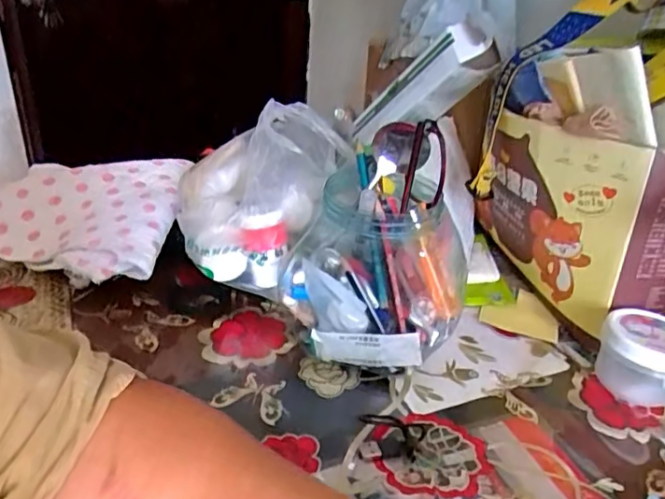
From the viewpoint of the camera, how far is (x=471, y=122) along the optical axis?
0.73m

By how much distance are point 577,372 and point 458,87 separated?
277mm

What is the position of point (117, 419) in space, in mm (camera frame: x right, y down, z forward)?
(-113, 89, 298)

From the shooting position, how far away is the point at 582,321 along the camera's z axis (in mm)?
487

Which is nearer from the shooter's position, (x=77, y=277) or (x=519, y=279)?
(x=77, y=277)

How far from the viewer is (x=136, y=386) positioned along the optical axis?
1.031 feet

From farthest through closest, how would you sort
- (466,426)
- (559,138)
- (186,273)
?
(186,273) > (559,138) > (466,426)

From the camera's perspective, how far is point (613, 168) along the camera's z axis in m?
0.42

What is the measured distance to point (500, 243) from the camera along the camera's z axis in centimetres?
60.1

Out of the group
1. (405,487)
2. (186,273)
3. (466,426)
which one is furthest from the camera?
(186,273)

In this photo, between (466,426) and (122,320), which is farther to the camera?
(122,320)

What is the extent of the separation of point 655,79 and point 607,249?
5.13 inches

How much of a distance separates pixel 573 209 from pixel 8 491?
0.43m

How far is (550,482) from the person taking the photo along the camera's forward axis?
1.201ft

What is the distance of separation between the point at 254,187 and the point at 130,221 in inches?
5.40

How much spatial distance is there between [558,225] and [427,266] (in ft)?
0.48

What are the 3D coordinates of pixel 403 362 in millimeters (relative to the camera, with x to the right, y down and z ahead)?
(54, 86, 432)

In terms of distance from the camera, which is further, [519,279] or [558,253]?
[519,279]

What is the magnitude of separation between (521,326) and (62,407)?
14.92 inches

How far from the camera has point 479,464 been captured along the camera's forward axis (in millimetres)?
376

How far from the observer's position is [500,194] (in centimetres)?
54.5

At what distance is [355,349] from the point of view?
0.44m

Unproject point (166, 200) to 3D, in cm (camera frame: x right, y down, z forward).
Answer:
(-16.3, -4.8, 55.8)
